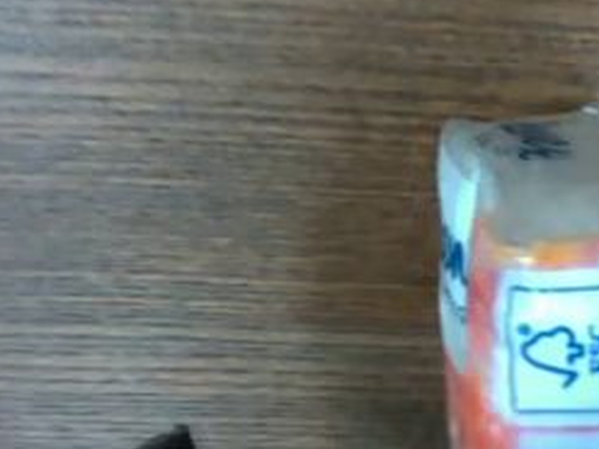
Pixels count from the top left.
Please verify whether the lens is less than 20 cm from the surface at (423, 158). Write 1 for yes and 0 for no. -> 1
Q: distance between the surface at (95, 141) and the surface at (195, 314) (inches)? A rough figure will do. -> 1 in.
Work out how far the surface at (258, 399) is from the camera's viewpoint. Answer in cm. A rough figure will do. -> 13 cm.
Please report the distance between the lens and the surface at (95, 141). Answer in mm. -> 118 mm.
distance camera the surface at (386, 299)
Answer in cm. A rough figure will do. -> 12 cm.
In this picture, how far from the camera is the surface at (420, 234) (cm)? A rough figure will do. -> 11 cm.
